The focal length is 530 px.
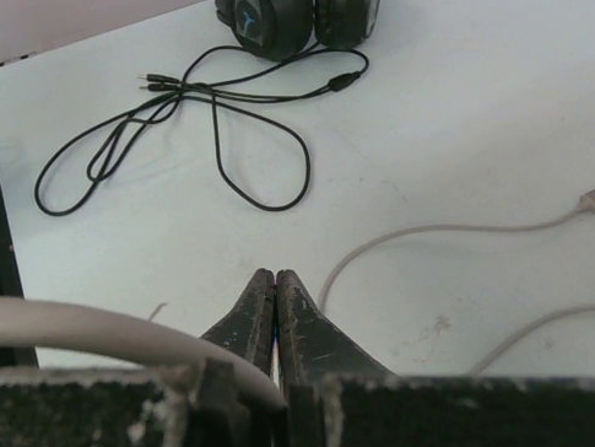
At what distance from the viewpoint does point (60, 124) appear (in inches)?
20.64

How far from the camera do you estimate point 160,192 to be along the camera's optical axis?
0.46 m

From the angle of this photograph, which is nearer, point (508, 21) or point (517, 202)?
point (517, 202)

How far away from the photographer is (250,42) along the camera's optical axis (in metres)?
0.54

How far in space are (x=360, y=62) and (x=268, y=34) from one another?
4.25 inches

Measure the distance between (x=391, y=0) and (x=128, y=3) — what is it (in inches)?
13.53

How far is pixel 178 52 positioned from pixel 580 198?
0.43 metres

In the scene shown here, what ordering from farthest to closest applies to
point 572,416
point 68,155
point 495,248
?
1. point 68,155
2. point 495,248
3. point 572,416

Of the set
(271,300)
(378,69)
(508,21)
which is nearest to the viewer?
(271,300)

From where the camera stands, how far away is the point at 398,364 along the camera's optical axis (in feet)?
1.18

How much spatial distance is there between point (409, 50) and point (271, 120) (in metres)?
0.18

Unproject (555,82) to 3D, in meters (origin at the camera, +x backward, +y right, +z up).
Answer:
(-0.529, 0.255, 0.140)

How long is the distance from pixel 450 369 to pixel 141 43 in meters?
0.48

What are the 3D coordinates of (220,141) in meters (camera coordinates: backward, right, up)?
(-0.499, -0.074, 0.078)

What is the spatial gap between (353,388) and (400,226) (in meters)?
0.40

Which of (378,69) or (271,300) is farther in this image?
(378,69)

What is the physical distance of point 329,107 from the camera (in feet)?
1.71

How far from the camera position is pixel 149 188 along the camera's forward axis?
1.531 ft

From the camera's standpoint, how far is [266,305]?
114 mm

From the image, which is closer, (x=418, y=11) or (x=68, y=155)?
(x=68, y=155)

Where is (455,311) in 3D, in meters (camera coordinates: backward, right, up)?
(-0.383, 0.113, -0.063)

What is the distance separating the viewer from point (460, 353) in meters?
0.36

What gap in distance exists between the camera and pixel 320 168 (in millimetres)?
472
